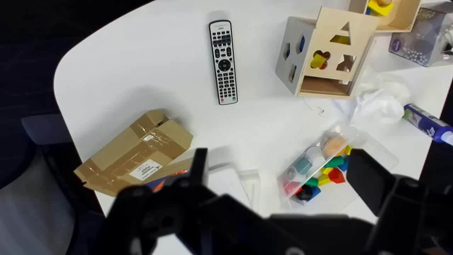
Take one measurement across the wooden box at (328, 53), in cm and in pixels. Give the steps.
Actual span ≈ 18.4 cm
Edges: (282, 42), (363, 63)
Apparent span = √((363 − 282)² + (63 − 42)²) = 84 px
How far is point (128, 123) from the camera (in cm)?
69.4
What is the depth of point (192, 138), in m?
0.697
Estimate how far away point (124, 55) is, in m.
0.603
